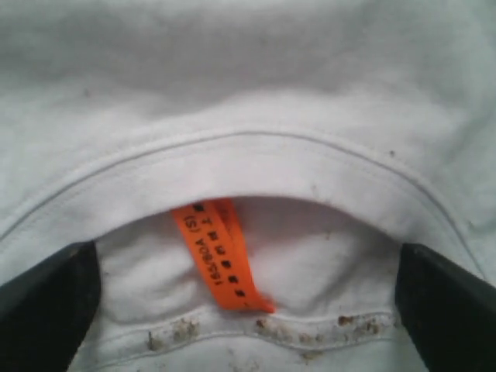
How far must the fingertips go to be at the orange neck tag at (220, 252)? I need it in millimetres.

11 millimetres.

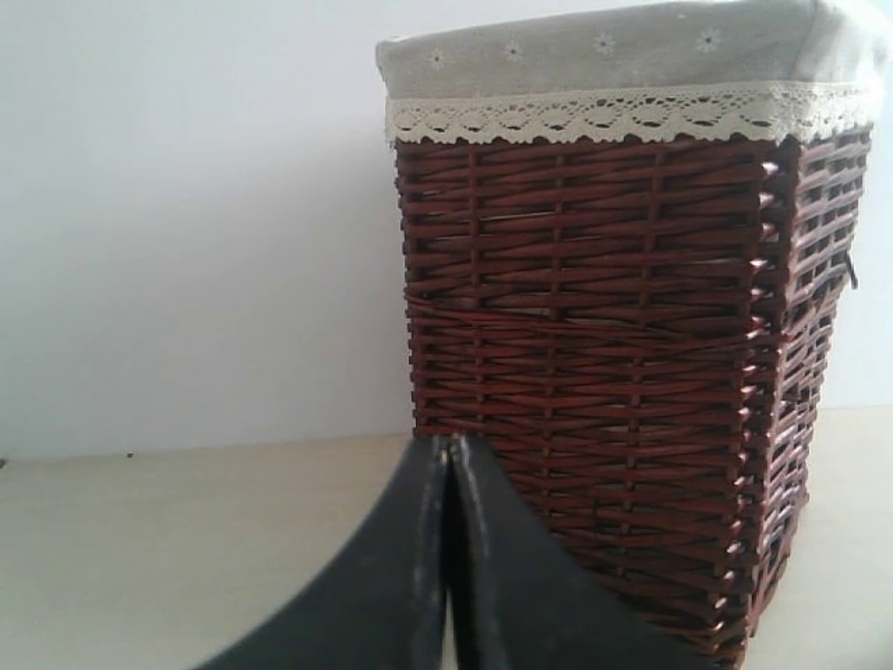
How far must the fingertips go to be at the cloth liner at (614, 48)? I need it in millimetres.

265 millimetres.

